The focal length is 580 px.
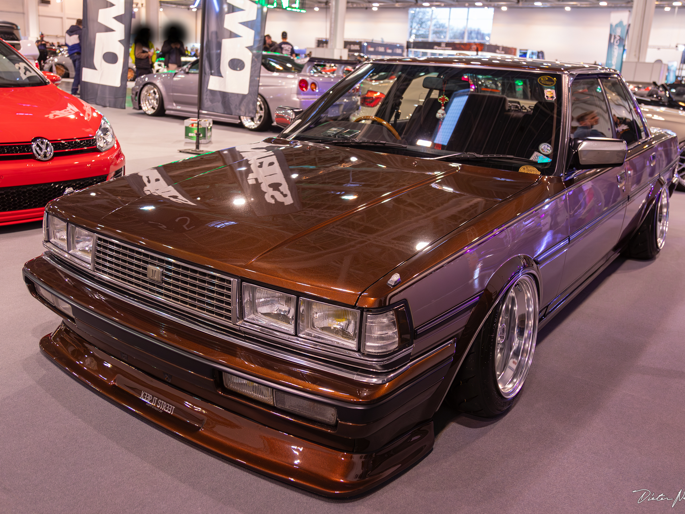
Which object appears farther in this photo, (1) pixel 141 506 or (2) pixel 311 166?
(2) pixel 311 166

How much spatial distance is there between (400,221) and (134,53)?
11.2 m

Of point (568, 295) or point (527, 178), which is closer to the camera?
point (527, 178)

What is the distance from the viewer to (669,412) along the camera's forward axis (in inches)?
93.8

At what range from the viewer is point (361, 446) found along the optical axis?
63.9 inches

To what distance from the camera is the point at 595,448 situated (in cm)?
211

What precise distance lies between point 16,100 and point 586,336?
4.14m

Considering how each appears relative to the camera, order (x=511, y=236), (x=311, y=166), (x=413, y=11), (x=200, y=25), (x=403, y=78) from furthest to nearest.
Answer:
(x=413, y=11), (x=200, y=25), (x=403, y=78), (x=311, y=166), (x=511, y=236)

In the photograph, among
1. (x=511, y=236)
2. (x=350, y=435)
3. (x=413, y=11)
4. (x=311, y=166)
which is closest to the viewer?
(x=350, y=435)

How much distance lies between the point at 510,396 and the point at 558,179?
0.91 m

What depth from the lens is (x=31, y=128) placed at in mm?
3931

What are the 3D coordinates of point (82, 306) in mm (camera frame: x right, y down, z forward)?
(-872, 165, 1944)

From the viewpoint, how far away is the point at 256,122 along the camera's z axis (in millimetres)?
9586

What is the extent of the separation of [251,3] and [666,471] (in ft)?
20.6

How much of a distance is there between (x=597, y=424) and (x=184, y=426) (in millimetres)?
1561

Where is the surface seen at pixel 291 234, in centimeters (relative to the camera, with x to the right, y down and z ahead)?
(-15, -7, 174)

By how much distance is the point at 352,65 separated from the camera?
31.6ft

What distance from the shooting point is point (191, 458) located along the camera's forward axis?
1926 mm

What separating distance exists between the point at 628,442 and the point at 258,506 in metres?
1.38

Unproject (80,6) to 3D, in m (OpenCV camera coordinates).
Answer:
(-14.68, -14.03, 32.38)

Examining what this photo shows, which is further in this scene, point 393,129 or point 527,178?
point 393,129

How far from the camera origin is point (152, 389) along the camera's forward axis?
74.0 inches

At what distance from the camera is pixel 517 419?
7.39 feet
